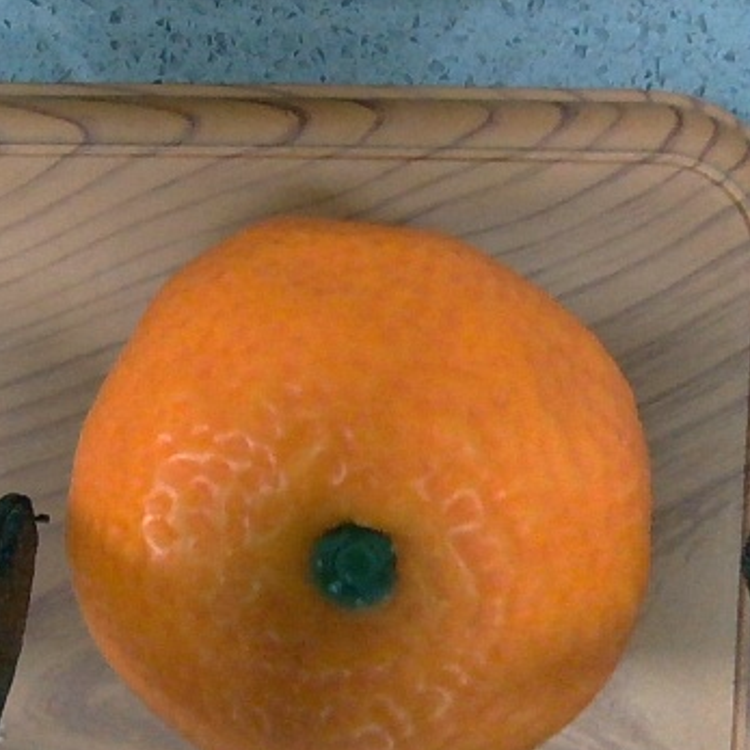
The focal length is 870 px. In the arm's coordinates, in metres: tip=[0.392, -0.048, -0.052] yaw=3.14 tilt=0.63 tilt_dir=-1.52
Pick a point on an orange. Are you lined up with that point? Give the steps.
Orange: at (357, 502)
Spot straight below the gripper: (388, 530)
Offset right in the picture ≈ -0.004 m
Offset up in the picture ≈ 0.004 m
Picture right, in the arm's axes = (cos(yaw), sin(yaw)) = (cos(3.14), sin(3.14)) = (-1.000, 0.002)
Picture up, in the arm's axes = (-sin(yaw), cos(yaw)) = (-0.002, -1.000)
Move = offset right * picture right + offset up * picture up = -0.004 * (-1.000, 0.002) + 0.004 * (-0.002, -1.000) = (0.004, -0.004) m
New position = tip + move = (0.392, -0.048) + (0.004, -0.004) = (0.396, -0.052) m
Length of the move = sqrt(0.004^2 + (-0.004)^2) = 0.006 m
Lined up (within 0.02 m)? 0.006 < 0.02, so yes
